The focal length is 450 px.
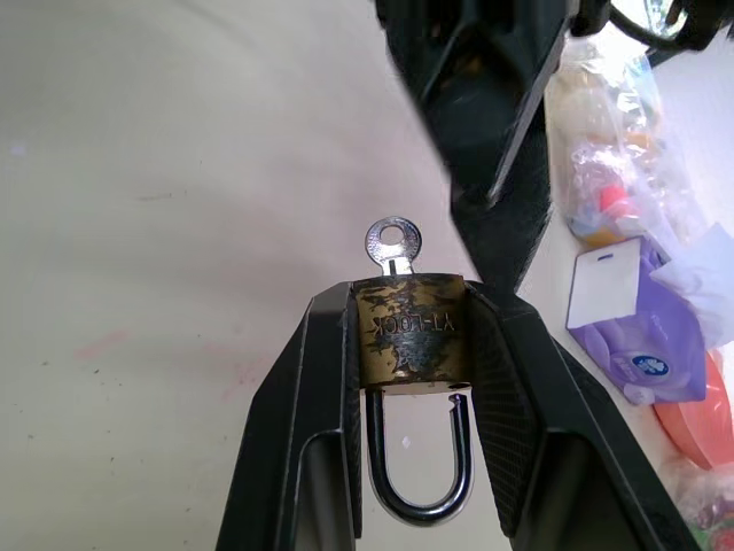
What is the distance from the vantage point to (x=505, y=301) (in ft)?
0.275

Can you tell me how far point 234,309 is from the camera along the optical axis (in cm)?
18.8

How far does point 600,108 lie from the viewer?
0.447 meters

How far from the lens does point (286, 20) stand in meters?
0.273

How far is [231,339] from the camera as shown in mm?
184

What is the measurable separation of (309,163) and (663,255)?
0.285 meters

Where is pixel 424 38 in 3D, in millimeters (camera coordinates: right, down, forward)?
(12, -46, 86)

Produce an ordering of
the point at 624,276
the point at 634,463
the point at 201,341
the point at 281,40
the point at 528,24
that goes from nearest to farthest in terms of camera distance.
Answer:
1. the point at 634,463
2. the point at 528,24
3. the point at 201,341
4. the point at 281,40
5. the point at 624,276

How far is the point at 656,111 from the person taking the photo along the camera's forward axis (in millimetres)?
488

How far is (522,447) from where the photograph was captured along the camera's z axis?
0.062m

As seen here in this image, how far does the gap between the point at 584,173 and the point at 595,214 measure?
0.041 m

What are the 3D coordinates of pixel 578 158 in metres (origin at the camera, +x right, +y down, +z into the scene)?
(0.195, -0.105, 0.404)

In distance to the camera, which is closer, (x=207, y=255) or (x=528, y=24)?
(x=528, y=24)

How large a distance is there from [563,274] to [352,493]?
365 millimetres

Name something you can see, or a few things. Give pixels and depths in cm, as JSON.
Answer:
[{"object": "brass padlock", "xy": [410, 335], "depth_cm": 9.0}]

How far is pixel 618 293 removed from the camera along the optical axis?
1.113ft

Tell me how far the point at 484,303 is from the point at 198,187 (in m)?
0.152

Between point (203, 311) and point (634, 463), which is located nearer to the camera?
point (634, 463)
